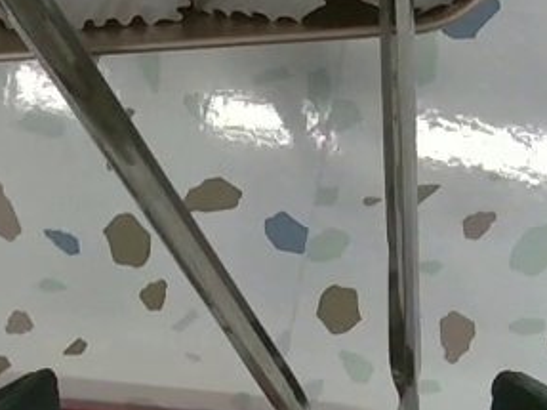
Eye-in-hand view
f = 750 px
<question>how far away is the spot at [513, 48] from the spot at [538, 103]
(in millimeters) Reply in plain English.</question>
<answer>I get 18 mm.</answer>
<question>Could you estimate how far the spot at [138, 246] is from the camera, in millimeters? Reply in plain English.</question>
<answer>The spot at [138, 246] sits about 236 mm away.</answer>
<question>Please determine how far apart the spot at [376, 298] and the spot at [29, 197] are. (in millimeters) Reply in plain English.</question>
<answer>Just about 113 mm.</answer>
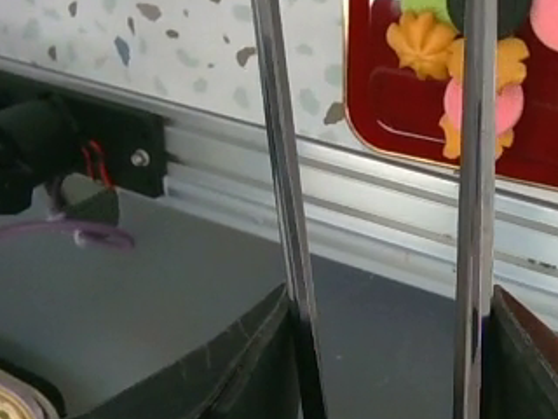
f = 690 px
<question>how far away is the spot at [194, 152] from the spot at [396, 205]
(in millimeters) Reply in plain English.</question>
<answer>I get 167 mm.</answer>
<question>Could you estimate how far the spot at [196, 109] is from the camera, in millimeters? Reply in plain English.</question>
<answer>The spot at [196, 109] sits about 522 mm away.</answer>
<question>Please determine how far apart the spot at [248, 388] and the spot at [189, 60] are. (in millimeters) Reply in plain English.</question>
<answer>Just about 435 mm.</answer>
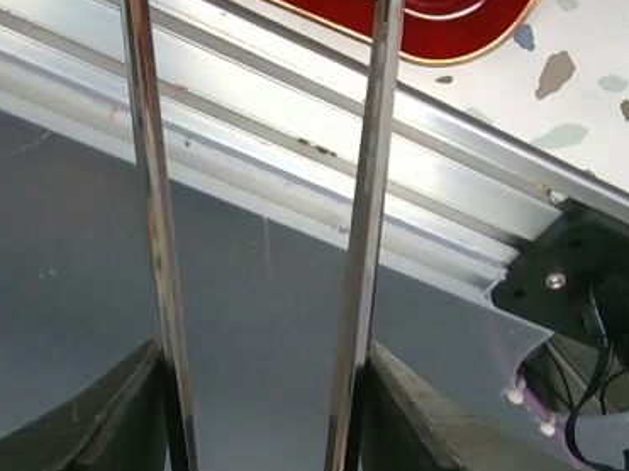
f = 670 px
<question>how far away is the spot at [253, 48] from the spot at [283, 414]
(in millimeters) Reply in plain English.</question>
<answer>I get 262 mm.</answer>
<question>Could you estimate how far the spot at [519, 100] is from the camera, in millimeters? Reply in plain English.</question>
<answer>The spot at [519, 100] sits about 280 mm away.</answer>
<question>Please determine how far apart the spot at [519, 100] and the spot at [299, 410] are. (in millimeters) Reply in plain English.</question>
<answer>Just about 252 mm.</answer>
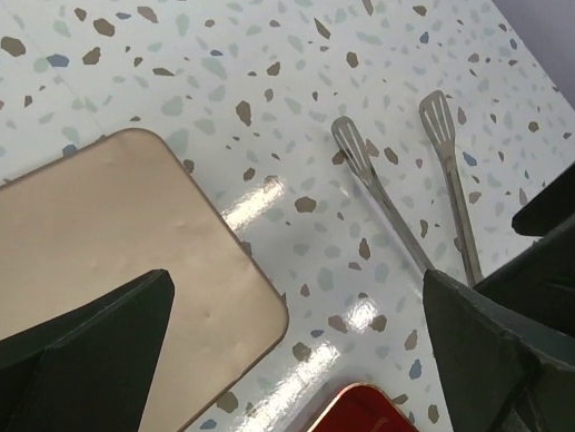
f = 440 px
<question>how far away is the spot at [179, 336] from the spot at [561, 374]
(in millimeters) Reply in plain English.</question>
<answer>I get 248 mm.</answer>
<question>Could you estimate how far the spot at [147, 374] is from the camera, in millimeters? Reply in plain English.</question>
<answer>The spot at [147, 374] sits about 129 mm away.</answer>
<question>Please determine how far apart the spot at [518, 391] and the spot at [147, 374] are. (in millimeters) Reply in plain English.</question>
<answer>Just about 99 mm.</answer>
